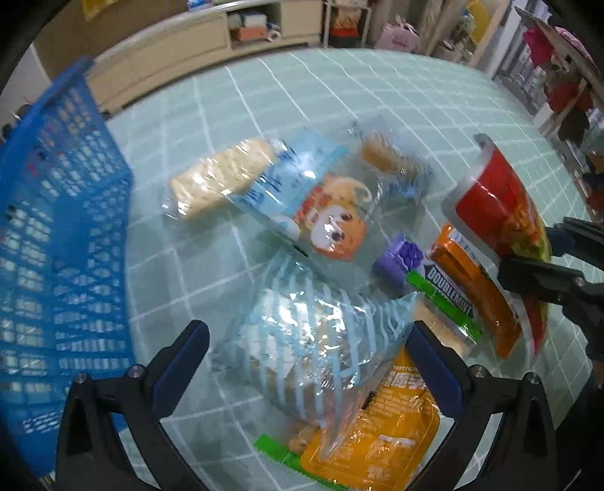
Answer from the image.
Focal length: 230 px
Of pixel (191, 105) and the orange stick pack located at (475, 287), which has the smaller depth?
The orange stick pack located at (475, 287).

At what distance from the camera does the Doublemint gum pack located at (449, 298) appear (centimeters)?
Roughly 11.8 cm.

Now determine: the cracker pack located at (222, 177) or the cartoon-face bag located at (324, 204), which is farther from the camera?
The cracker pack.

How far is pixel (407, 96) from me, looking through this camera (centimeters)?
Roughly 20.3 cm.

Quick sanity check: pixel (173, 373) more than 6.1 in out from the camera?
No.

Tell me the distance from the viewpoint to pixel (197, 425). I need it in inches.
Roughly 3.8 in.

